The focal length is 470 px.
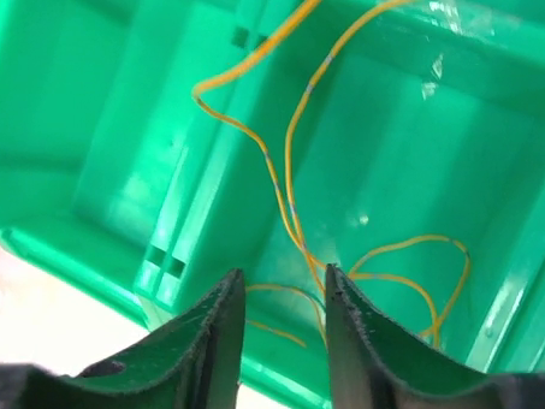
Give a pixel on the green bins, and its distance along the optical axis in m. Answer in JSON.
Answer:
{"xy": [93, 161], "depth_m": 0.284}

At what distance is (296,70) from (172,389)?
15.3cm

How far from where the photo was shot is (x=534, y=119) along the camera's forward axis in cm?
20.8

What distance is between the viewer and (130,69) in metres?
0.275

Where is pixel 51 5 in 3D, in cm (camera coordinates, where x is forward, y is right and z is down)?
(22.2, -10.1, -9.1)

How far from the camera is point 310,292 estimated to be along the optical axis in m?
0.244

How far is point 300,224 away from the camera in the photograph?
0.799 feet

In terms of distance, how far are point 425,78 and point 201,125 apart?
0.374 feet

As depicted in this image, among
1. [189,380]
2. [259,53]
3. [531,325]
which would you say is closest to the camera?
[189,380]

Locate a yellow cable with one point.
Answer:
(288, 161)

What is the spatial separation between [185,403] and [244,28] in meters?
0.143

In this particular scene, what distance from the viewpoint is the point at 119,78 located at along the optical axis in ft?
0.909

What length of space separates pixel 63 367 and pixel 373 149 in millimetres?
228

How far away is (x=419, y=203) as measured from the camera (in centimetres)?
22.8

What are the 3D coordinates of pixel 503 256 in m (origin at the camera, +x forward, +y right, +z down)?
(0.155, 0.078, 0.018)

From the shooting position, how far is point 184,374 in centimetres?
7.2

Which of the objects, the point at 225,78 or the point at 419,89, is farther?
the point at 419,89

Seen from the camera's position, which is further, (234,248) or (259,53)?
(234,248)

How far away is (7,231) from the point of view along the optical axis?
0.251m
